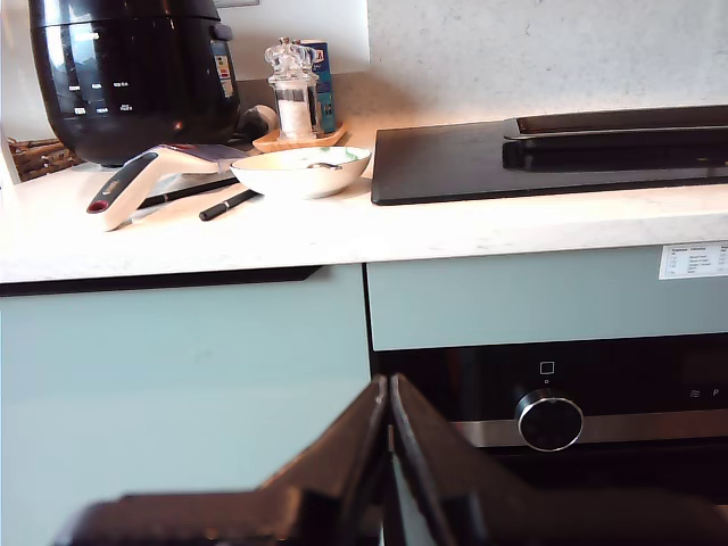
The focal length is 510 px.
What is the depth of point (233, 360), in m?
0.423
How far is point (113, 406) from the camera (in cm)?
45.0
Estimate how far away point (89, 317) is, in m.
0.414
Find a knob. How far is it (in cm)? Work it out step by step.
Position in the image: (549, 420)
Opposite edges: (516, 406), (578, 437)
Span in pixels = sqrt((578 - 516)^2 + (437 - 406)^2) = 69 px
Physical span: about 5.5 cm
Distance = focal length * physical span / span in pixels = 510 * 5.5 / 69 = 40.7 cm
